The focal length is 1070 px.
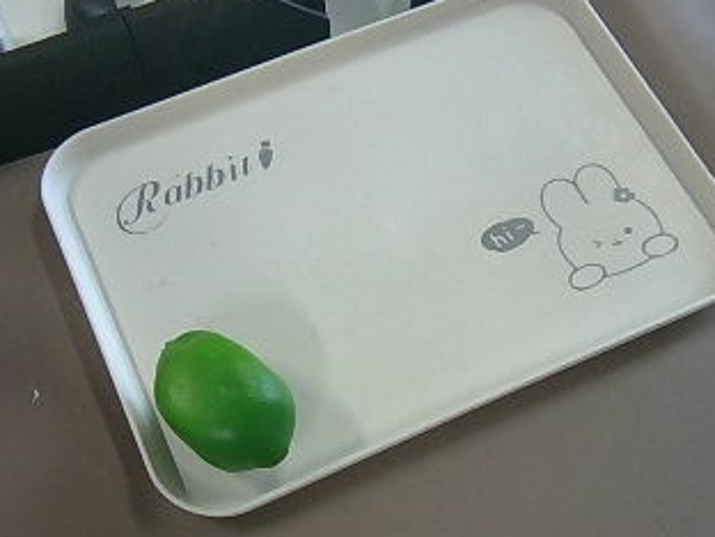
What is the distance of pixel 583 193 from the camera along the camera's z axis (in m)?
0.543

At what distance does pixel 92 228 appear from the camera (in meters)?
0.542

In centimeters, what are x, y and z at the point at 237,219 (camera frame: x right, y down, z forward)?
(-6.0, -2.4, 54.2)

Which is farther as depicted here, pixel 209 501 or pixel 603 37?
pixel 603 37

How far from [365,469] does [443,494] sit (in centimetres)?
3.7

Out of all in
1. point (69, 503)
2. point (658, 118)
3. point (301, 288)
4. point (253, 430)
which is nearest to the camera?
point (253, 430)

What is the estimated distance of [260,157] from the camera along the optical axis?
1.838ft

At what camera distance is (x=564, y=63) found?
23.06 inches

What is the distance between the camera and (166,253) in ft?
1.750

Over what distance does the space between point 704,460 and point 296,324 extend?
0.199 metres

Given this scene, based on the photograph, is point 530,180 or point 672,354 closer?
point 672,354

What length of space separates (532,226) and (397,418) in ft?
0.407

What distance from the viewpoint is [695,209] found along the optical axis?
0.536 meters

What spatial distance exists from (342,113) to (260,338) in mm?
137

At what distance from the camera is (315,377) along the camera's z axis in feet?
1.629

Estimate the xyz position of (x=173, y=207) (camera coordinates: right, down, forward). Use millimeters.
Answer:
(-93, -30, 547)

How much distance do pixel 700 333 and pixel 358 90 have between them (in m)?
0.220

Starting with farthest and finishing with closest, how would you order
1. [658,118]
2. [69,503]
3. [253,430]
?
[658,118]
[69,503]
[253,430]

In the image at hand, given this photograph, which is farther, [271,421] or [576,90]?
[576,90]

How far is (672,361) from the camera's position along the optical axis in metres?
0.495

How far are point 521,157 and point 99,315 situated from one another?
0.226m

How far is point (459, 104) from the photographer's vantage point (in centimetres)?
57.3

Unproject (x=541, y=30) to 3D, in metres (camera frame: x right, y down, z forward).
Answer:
(0.102, -0.130, 0.597)
